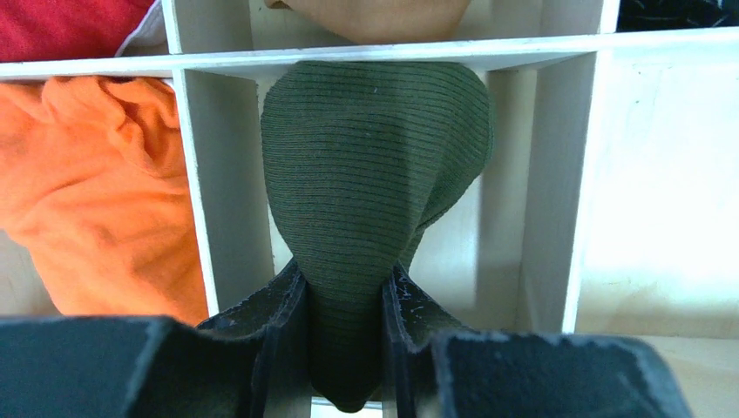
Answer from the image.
the orange cloth @ 96,192 depth from viewpoint: 12.2 centimeters
the wooden tray @ 540,174 vs the underwear @ 376,165 closest: the underwear
measured distance the underwear @ 376,165 to the orange cloth @ 96,192: 9.5 centimeters
the spot at 668,312 camera distance: 14.9 centimeters
range the wooden tray @ 540,174 to the spot at 319,95: 8.0 centimeters
